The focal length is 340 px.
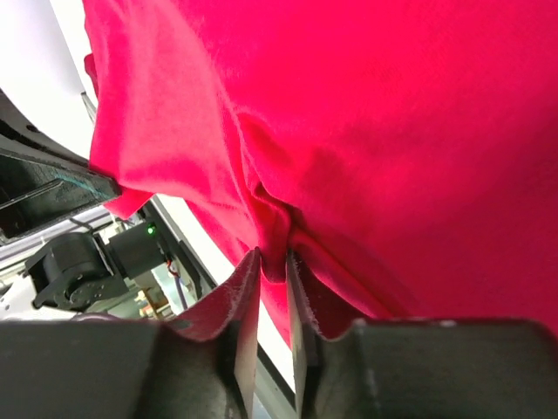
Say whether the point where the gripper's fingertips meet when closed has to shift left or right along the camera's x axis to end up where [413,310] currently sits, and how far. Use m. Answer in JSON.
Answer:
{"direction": "right", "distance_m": 0.045}

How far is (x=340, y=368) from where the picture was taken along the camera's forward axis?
0.142 feet

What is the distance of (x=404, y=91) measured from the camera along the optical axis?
0.249ft

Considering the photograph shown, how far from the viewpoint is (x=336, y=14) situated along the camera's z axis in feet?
0.26

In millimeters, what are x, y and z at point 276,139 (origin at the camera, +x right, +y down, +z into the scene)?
(0, -23, 113)

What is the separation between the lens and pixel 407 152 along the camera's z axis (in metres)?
0.08

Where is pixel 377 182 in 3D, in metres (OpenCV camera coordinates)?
(0.027, -0.008, 0.094)

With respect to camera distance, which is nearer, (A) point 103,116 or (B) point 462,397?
(B) point 462,397

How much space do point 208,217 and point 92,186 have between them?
78mm

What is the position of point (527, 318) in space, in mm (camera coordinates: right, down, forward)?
(60, 26, 80)

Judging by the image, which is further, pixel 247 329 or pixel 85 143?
pixel 85 143

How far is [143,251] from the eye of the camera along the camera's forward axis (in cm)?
42.9

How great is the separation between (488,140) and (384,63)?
0.03m

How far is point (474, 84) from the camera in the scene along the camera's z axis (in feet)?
0.21

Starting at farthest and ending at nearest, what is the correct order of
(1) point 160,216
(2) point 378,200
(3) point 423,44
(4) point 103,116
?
(1) point 160,216 > (4) point 103,116 > (2) point 378,200 > (3) point 423,44

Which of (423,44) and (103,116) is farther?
(103,116)

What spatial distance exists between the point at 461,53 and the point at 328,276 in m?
0.09

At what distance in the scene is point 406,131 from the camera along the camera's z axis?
0.08 meters

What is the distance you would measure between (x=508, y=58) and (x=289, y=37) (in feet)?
0.18

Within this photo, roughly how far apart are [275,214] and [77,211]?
156 millimetres

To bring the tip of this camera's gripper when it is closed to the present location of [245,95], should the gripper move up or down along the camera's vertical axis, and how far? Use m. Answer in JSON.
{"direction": "up", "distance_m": 0.059}

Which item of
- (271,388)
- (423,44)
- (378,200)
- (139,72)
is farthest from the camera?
(271,388)

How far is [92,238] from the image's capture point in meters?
0.42

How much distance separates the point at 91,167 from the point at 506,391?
0.790 ft

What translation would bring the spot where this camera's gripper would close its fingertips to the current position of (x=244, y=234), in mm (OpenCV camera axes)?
(-14, -9, 21)

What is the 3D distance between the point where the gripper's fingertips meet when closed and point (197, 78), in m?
0.09

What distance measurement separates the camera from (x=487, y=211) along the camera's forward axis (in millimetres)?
75
